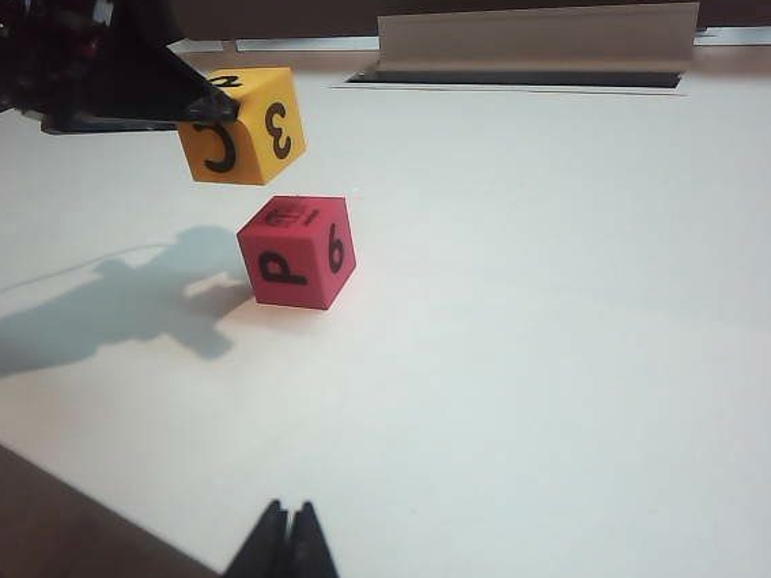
Input: Relative to the TCP, is the yellow block off to the right? Answer yes or no.
Output: no
Input: Forward gap along the tool axis between gripper tips and the yellow block?
Output: Roughly 0.256 m ahead of the tips.
